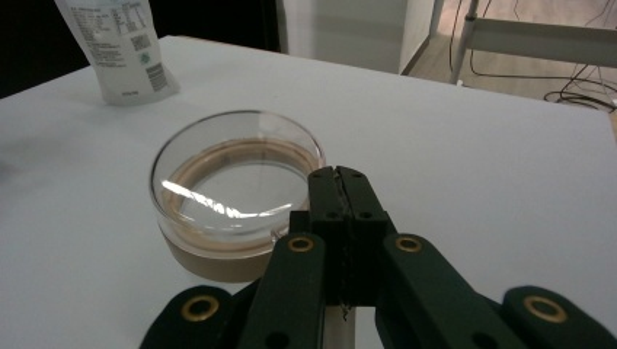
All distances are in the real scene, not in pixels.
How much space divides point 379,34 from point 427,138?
1.52 m

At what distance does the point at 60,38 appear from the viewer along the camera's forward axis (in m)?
0.86

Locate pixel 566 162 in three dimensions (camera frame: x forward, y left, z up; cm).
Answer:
(29.0, -23.9, 1.1)

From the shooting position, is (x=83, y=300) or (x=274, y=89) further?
(x=274, y=89)

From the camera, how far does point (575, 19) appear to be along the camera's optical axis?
2.45m

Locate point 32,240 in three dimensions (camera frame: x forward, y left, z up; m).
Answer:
(0.250, 0.219, -0.053)

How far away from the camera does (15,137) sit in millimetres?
364

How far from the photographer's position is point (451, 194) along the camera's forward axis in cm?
26.7

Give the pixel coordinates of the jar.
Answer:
[237, 181]

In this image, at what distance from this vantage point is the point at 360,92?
0.41m

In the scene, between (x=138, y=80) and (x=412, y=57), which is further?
(x=412, y=57)

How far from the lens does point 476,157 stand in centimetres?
30.1

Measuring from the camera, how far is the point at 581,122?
33.8 cm

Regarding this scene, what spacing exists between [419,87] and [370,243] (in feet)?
1.25

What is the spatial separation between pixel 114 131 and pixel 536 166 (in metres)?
0.44

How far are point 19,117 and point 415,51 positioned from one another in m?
2.01

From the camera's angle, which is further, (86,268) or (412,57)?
(412,57)

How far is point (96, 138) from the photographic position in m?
0.36
